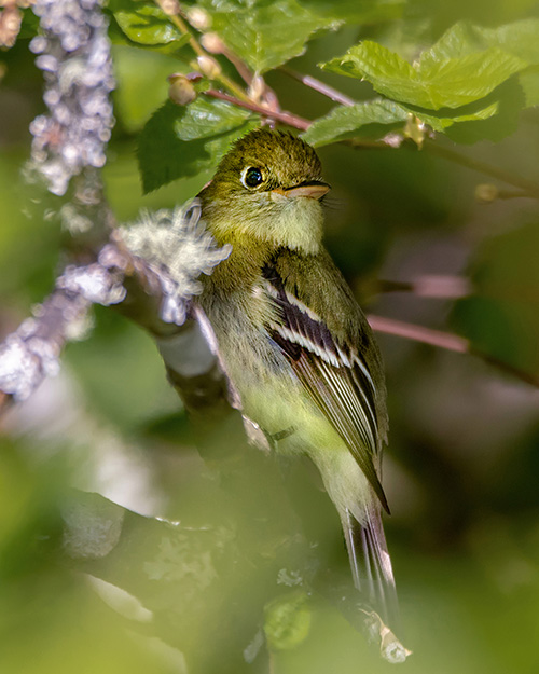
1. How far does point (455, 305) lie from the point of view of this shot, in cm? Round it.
Around 44 cm.
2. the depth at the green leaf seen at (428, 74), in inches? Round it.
Estimated at 12 in.
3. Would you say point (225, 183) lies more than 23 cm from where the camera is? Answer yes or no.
Yes.
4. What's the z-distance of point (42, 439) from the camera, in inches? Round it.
Close to 14 in.
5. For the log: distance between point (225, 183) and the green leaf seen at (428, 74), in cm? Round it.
About 10 cm apart.
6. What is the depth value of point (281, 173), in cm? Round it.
The depth is 37 cm.
